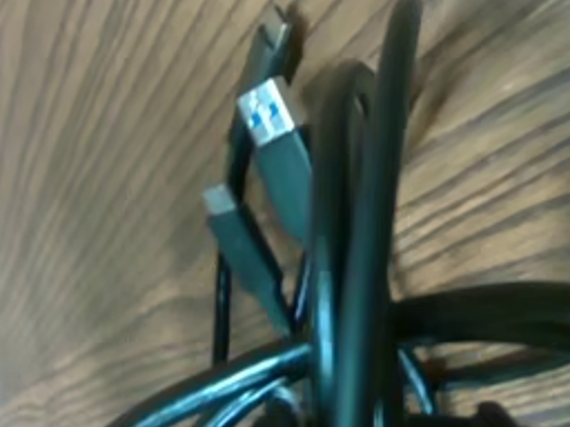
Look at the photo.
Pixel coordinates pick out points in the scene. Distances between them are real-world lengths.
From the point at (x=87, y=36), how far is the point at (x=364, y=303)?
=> around 19.1 cm
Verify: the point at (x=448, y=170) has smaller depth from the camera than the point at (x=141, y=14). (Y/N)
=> Y
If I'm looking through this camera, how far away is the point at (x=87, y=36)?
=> around 24.6 cm
